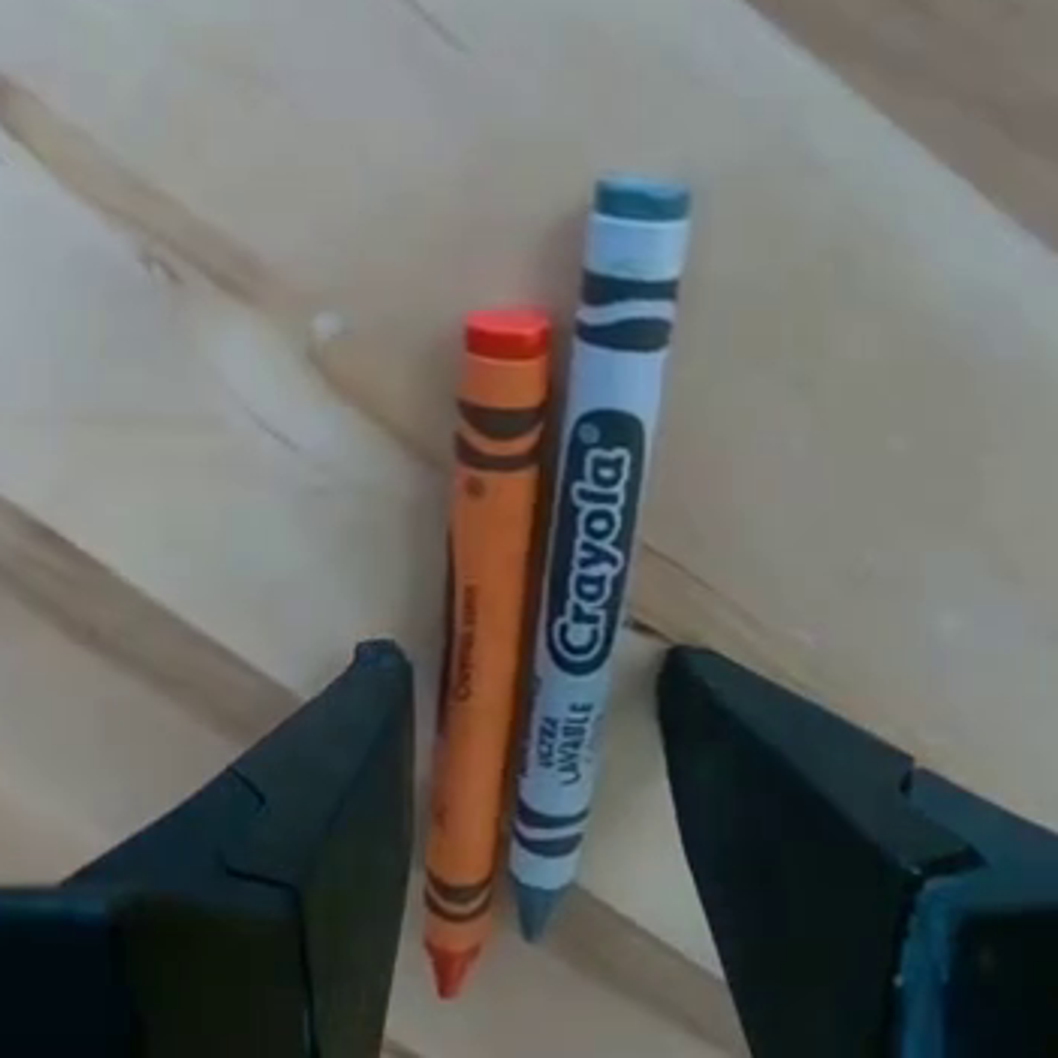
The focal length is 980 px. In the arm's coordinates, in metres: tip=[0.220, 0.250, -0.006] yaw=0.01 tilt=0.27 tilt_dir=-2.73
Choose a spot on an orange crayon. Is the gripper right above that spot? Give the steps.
Orange crayon: at (474, 622)
Where the gripper would land: (556, 681)
Gap right in the picture ≈ -0.008 m
Gap up in the picture ≈ 0.010 m
Picture right, in the arm's axes = (cos(yaw), sin(yaw)) = (cos(0.01), sin(0.01)) = (1.000, 0.010)
Picture up, in the arm's axes = (-sin(yaw), cos(yaw)) = (-0.010, 1.000)
Move = gap right × picture right + gap up × picture up = -0.008 × (1.000, 0.010) + 0.010 × (-0.010, 1.000) = (-0.008, 0.010) m
New position = tip + move = (0.220, 0.250) + (-0.008, 0.010) = (0.212, 0.260) m
Distance to move = √((-0.008)² + 0.010²) = 0.013 m
Lined up (within 0.02 m)? 0.013 < 0.02, so yes
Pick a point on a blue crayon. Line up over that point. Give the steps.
Blue crayon: at (589, 532)
Where the gripper would land: (556, 681)
Gap right in the picture ≈ 0.003 m
Gap up in the picture ≈ 0.022 m
Picture right, in the arm's axes = (cos(yaw), sin(yaw)) = (cos(0.01), sin(0.01)) = (1.000, 0.010)
Picture up, in the arm's axes = (-sin(yaw), cos(yaw)) = (-0.010, 1.000)
Move = gap right × picture right + gap up × picture up = 0.003 × (1.000, 0.010) + 0.022 × (-0.010, 1.000) = (0.003, 0.022) m
New position = tip + move = (0.220, 0.250) + (0.003, 0.022) = (0.223, 0.272) m
Distance to move = √(0.003² + 0.022²) = 0.022 m
Lined up already (within 0.02 m)? 0.022 ≥ 0.02, so no
